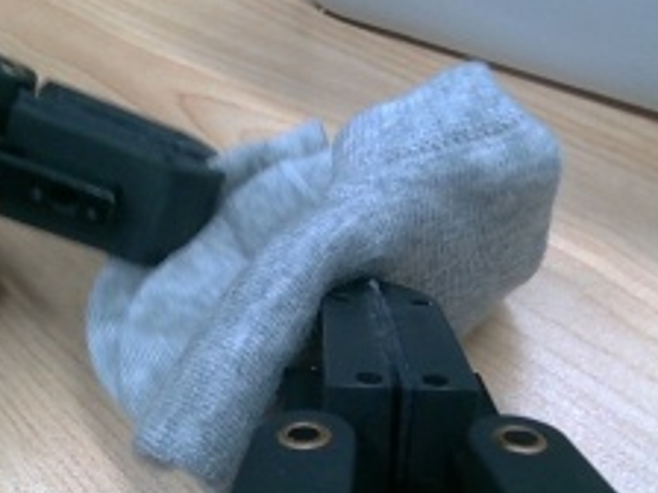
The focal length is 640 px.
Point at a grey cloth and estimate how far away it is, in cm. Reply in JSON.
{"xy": [412, 203], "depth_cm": 9.2}
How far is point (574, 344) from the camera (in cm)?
13.2
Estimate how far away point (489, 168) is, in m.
0.093
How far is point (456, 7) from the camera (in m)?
0.176
